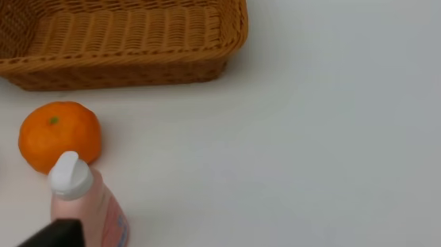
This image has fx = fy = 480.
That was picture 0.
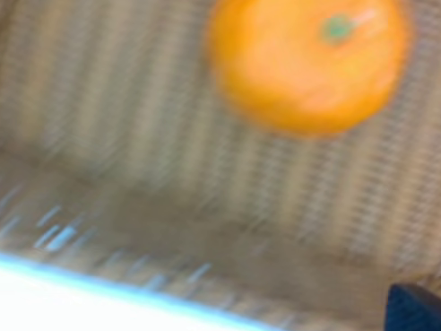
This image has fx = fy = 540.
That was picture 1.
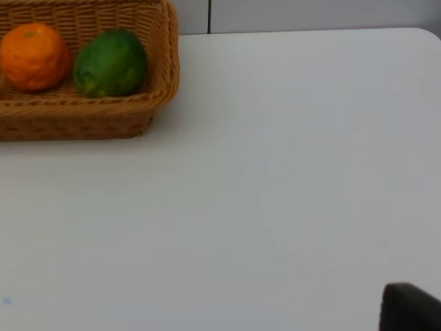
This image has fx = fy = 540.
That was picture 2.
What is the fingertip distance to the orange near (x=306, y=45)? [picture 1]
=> 12.8 centimetres
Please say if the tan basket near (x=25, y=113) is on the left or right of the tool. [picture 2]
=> Left
